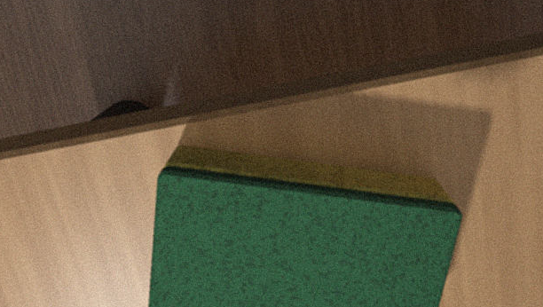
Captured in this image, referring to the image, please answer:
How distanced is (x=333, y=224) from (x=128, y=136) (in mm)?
72

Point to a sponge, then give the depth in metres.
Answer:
[296, 255], 0.155 metres

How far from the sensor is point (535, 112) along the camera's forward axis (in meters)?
0.167

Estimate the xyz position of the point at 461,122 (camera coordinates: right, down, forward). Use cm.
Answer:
(6.0, -1.0, 16.9)

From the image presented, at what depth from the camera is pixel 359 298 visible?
0.520ft

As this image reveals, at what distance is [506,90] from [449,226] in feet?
0.159

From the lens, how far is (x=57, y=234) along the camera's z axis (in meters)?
0.185

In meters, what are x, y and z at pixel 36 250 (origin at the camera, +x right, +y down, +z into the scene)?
(-0.082, 0.034, 0.187)

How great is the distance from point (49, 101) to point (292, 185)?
2.493ft

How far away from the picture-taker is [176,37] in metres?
0.786

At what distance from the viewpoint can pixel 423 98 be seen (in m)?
0.167

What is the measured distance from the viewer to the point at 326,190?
15.0 centimetres

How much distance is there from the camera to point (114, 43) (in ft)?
2.592

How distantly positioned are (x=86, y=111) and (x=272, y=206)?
2.413 feet

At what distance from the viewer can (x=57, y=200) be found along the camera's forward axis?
18.1 centimetres
